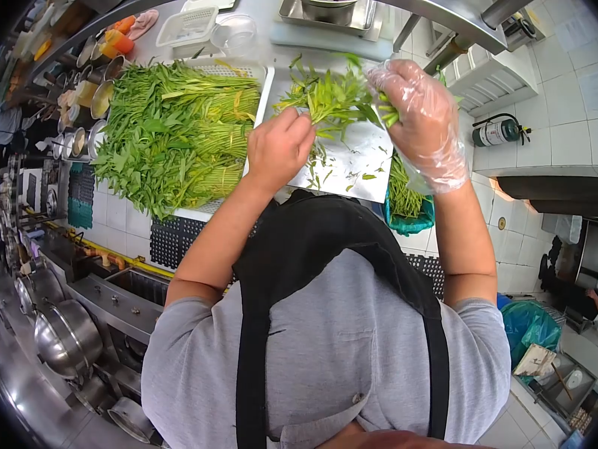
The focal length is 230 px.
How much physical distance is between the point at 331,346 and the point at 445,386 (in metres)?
0.131

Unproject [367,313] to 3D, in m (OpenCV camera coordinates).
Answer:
(0.071, 0.094, 0.221)

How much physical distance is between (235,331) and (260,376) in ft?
0.187

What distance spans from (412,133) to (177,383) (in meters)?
0.343

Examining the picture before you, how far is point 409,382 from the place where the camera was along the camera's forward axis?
0.159 metres

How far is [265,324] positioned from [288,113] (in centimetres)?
27.9

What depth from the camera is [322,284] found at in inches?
10.13

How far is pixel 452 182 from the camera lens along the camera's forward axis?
9.19 inches

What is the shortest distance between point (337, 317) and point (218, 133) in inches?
20.41

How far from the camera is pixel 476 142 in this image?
3.994 feet

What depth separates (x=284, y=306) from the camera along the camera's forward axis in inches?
9.22

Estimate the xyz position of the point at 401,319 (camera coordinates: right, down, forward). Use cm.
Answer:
(11.2, 10.5, 21.8)

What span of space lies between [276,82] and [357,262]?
588mm

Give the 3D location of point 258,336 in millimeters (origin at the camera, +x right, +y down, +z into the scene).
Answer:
(-40, 108, 201)

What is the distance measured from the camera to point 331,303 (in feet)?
0.773

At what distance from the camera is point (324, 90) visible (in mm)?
348

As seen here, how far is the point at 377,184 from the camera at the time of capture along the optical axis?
2.027 feet

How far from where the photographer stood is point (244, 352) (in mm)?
187
